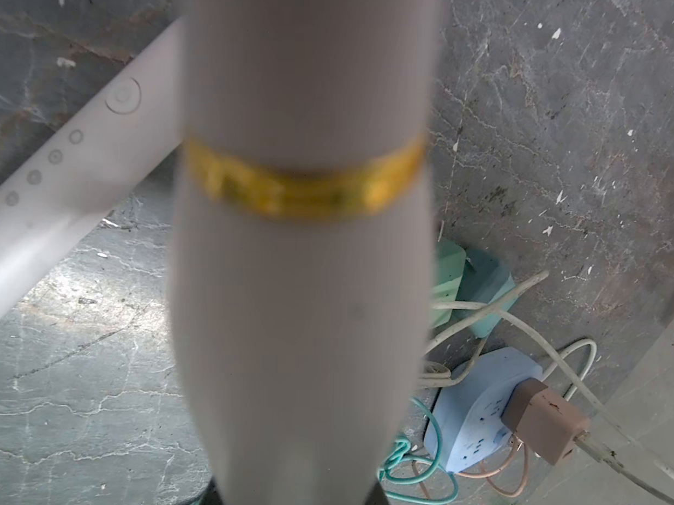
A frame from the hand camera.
Say which is nearer to the lens: the surface at (1, 144) or the surface at (499, 67). -> surface at (1, 144)
Looking at this photo, what's the depth of the surface at (70, 167)? I need it in inches. Just the number. -> 3.7
Where along the depth axis is the surface at (39, 334), counting from the camera? I need it in inches. Just the number. -> 4.9
Say the depth of the surface at (56, 246). I need it in inches. Just the number. -> 3.9
For the log: distance between the surface at (532, 413) and the surface at (39, 334)? I need it in inches. Just the number. -> 12.8
